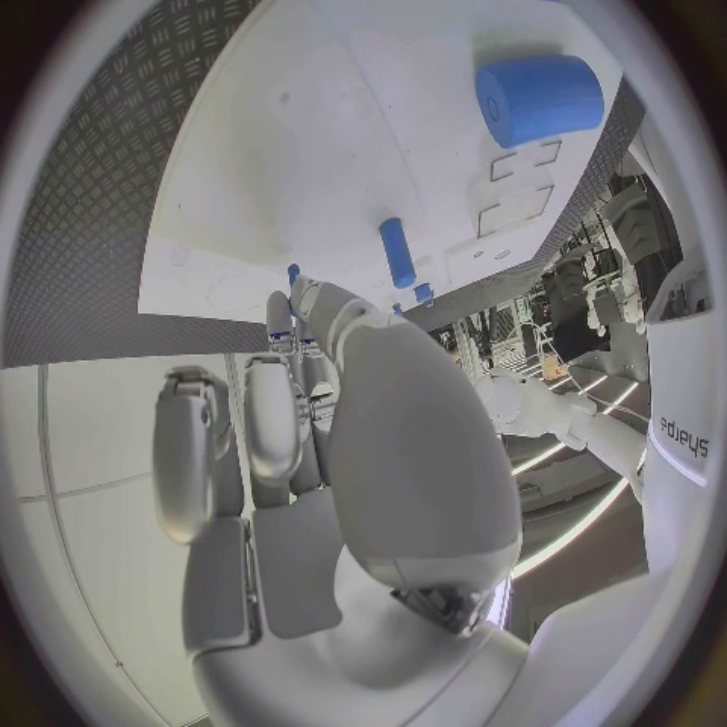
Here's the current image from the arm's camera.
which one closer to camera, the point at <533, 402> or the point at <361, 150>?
the point at <361, 150>
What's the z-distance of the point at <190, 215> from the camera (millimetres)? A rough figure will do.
79 mm
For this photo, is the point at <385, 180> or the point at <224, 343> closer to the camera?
the point at <385, 180>
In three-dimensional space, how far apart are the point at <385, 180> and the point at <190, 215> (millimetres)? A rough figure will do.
116 mm
